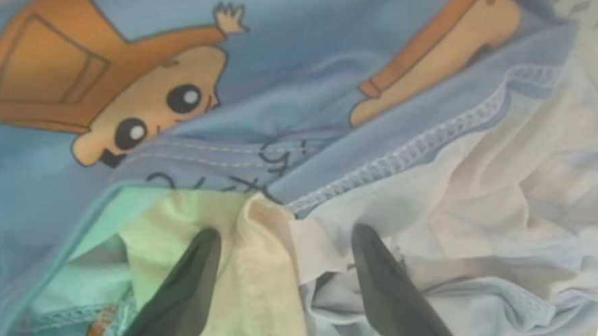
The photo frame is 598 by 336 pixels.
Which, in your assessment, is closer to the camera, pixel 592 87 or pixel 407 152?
pixel 407 152

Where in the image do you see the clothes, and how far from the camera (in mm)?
[283, 76], 70 mm

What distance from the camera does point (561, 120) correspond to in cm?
10.1

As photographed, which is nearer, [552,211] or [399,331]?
[399,331]

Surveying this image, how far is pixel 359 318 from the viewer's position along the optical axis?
98 mm

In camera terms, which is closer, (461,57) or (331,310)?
(461,57)

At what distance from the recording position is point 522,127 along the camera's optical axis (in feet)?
0.30

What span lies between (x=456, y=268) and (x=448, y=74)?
0.239ft

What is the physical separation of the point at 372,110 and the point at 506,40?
3.2cm

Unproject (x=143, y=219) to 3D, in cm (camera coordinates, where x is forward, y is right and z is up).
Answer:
(8.8, -4.2, -1.4)

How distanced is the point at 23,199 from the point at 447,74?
11.1 cm

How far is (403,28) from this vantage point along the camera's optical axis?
64 millimetres

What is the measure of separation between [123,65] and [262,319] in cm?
6.9

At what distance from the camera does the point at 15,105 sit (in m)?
0.07

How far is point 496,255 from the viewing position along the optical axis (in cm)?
10.7

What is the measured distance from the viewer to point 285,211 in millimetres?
79

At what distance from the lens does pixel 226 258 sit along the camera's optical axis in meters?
0.09

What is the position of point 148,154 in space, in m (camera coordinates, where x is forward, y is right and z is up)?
(0.070, -0.032, 0.003)
